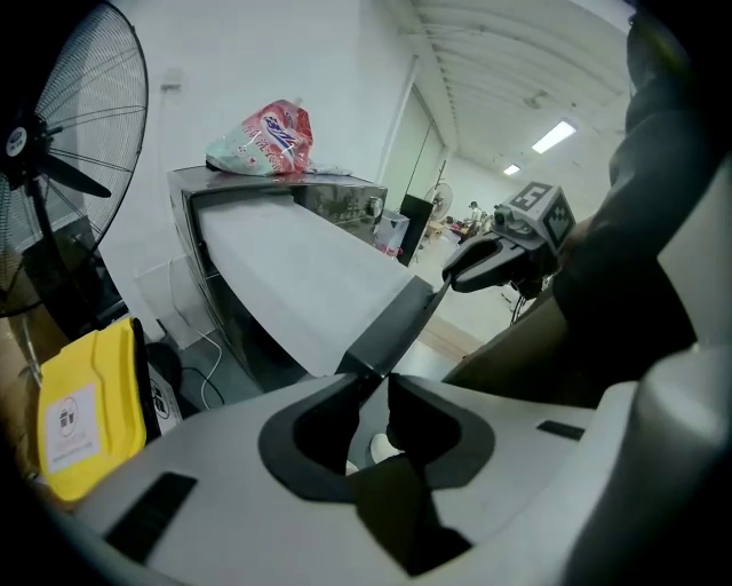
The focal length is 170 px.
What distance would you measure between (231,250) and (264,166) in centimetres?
23.7

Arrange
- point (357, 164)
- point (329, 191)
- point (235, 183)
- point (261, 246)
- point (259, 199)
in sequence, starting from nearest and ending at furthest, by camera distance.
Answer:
point (261, 246) → point (235, 183) → point (259, 199) → point (329, 191) → point (357, 164)

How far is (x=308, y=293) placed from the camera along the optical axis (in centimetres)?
14.1

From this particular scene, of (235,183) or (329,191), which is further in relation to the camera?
(329,191)

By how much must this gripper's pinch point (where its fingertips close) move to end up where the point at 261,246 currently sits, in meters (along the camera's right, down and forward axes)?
(-0.117, -0.100, 0.048)

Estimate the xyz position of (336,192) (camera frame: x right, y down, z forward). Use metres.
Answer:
(-0.069, -0.222, 0.353)

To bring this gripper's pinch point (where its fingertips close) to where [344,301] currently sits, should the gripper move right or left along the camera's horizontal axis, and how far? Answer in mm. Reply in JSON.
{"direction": "left", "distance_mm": 27}

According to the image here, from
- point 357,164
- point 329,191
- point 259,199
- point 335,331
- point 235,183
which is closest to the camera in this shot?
point 335,331

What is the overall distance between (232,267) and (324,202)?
252mm

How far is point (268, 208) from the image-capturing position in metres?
0.223

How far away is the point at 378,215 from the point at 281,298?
50.5 centimetres

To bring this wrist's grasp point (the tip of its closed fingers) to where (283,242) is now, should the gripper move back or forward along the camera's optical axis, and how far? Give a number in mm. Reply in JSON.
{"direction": "forward", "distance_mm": 63}

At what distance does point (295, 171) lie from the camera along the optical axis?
0.373 m

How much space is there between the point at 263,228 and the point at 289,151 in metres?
0.273

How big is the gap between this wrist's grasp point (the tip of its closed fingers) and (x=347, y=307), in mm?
57

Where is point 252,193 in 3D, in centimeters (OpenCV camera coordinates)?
(-18.2, -15.4, 22.0)

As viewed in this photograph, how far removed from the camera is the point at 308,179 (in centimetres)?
32.3

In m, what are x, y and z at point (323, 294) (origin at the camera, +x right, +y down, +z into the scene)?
(-0.038, 0.003, 0.144)

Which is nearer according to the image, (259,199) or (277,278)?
(277,278)

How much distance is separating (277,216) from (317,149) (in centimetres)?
127.6

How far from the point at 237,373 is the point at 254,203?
85.8cm

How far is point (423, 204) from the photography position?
2.222 metres

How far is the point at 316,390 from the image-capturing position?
79 mm

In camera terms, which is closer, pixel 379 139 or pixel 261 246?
pixel 261 246

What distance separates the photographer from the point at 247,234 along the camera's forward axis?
0.165 metres

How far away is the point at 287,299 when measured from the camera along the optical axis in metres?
0.134

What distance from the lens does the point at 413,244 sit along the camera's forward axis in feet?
8.269
